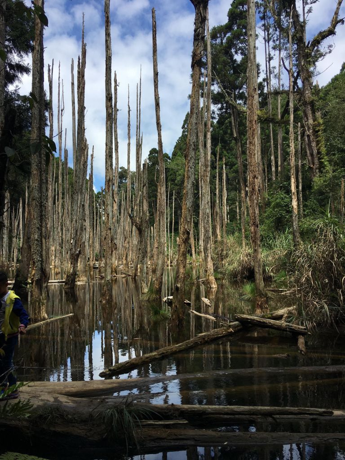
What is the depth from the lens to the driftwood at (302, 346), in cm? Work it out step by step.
Edge pixels: (300, 335), (302, 354)
Actual size across the view ≈ 34.5 cm
Size in pixels = √((302 - 300)² + (354 - 335)²) = 19 px
Focal length ≈ 360 px
Depth = focal length × actual size / size in pixels = 360 × 34.5 / 19 = 653.7 cm
